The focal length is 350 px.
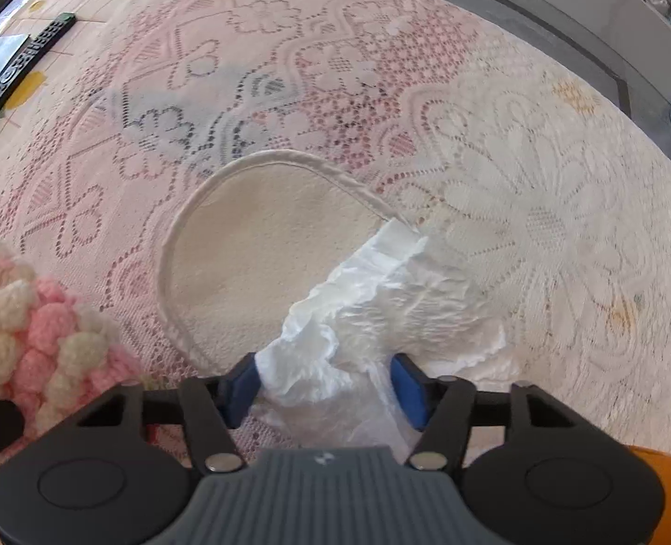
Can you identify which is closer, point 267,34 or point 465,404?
point 465,404

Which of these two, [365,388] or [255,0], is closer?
[365,388]

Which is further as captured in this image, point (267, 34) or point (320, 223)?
point (267, 34)

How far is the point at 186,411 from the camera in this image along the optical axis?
7.2 cm

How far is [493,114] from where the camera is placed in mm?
211

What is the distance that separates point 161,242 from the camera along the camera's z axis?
183 millimetres

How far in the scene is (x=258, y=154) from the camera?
6.96 inches

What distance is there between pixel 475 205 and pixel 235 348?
15.8 cm

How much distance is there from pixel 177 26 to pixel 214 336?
0.255m

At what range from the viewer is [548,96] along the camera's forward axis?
22.1 cm

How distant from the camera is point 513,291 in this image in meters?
0.187

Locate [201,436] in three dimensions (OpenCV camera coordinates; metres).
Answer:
(-0.028, 0.034, 0.063)

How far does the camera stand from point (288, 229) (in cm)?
17.8

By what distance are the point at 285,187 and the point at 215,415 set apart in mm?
131

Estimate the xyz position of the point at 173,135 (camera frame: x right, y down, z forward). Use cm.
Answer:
(-10.4, -8.9, 19.7)

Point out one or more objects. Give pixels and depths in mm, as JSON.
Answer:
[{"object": "crumpled white tissue", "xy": [379, 301], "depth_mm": 126}]

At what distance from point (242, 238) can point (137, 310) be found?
0.245 ft

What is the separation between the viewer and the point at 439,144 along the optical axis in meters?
0.202
